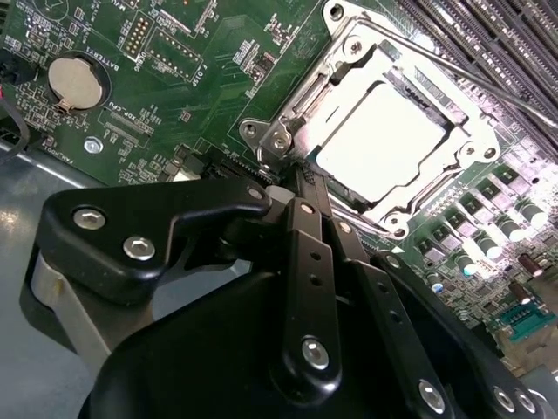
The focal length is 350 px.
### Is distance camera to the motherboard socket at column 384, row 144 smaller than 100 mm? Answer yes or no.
No

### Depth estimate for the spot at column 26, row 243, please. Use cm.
17.1 cm

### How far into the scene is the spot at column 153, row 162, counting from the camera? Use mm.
159 mm

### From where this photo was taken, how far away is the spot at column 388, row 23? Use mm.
128 mm

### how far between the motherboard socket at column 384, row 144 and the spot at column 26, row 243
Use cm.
17.9 cm

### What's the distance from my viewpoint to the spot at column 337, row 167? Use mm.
153 mm

